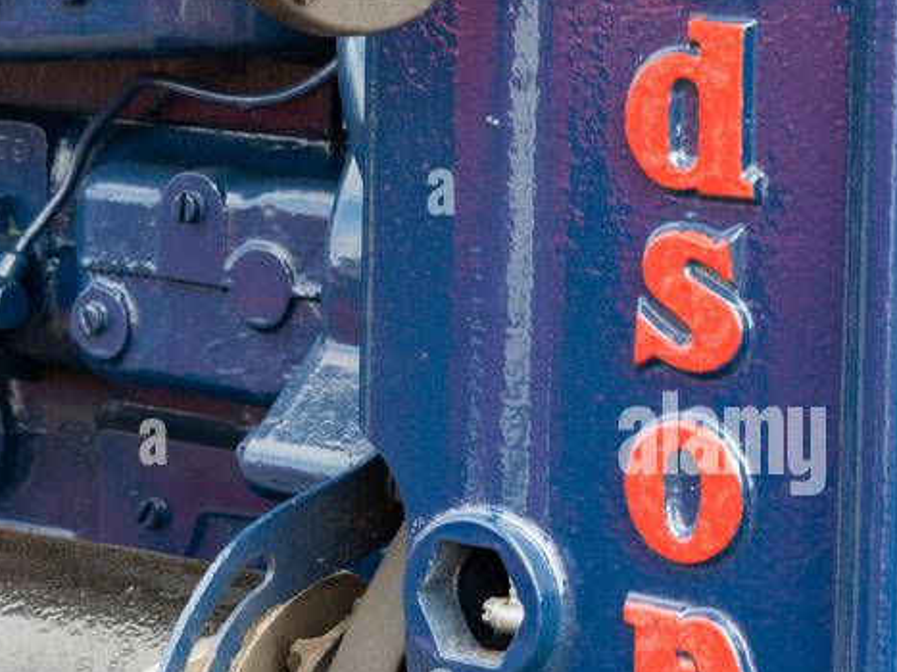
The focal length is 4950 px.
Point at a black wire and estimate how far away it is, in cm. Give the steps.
Pixel: (168, 91)
Edge pixels: (14, 240), (331, 54)
Size in the image = √((331 - 14)² + (240 - 54)²) = 368 px
Actual size ≈ 10.2 cm
Depth = focal length × actual size / size in the image = 4950 × 10.2 / 368 = 137.2 cm
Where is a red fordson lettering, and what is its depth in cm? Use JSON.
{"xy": [694, 114], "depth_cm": 117.3}
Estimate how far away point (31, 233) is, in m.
1.386
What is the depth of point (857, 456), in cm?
114.5
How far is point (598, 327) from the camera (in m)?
1.190
